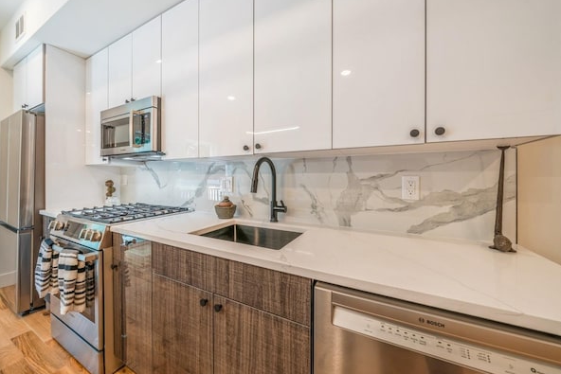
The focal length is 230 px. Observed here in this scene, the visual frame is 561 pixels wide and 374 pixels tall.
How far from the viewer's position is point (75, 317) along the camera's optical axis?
4.83ft

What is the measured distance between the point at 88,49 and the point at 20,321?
250cm

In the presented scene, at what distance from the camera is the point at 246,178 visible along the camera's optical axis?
1671 millimetres

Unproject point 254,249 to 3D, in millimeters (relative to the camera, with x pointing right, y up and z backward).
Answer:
(-108, -255, -938)

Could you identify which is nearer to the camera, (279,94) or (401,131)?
(401,131)

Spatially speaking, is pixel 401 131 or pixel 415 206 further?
pixel 415 206

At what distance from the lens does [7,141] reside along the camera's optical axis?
2.12m

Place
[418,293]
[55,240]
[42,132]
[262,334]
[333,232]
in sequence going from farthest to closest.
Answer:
[42,132] → [55,240] → [333,232] → [262,334] → [418,293]

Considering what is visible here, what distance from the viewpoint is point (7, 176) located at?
213 centimetres

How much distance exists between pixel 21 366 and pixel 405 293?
2348mm

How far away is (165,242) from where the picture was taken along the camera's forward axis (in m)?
1.10

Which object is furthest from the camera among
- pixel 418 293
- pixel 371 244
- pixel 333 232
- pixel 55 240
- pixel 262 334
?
pixel 55 240

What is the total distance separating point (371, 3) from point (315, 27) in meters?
0.25

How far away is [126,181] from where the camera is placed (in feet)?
8.06

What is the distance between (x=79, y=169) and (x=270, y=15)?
235 cm

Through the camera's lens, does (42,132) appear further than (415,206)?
Yes

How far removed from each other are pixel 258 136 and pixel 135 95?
1.25 m

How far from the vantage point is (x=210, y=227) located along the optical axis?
137 centimetres

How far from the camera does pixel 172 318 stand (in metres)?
1.11

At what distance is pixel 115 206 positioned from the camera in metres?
2.02

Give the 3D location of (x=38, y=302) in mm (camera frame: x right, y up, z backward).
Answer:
(-2251, -1070, -2058)

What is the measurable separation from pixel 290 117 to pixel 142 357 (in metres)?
1.53

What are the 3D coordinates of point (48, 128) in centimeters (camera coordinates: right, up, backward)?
(-213, 54, -200)
